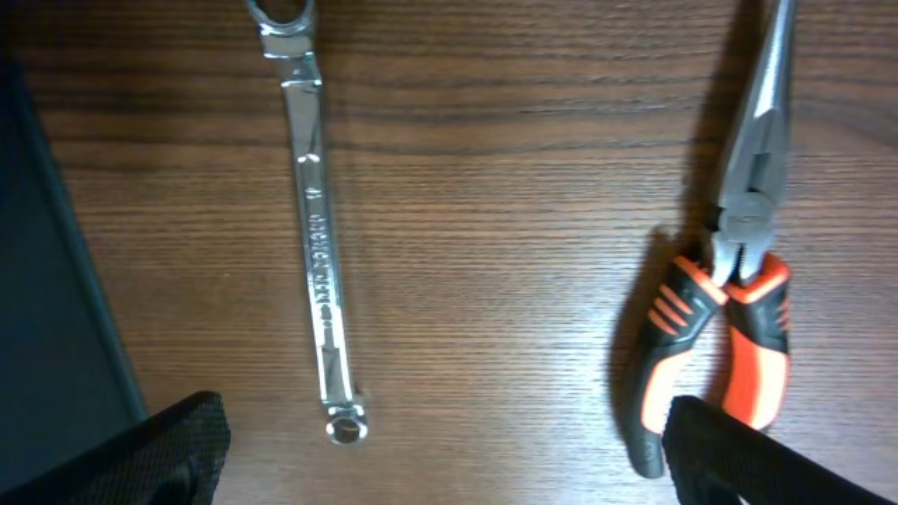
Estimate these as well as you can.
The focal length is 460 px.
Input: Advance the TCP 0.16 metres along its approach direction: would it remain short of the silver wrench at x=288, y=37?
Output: no
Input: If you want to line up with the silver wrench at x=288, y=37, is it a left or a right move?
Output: left
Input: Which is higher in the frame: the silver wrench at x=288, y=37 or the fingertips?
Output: the silver wrench at x=288, y=37
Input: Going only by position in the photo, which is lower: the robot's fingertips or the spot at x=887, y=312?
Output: the robot's fingertips
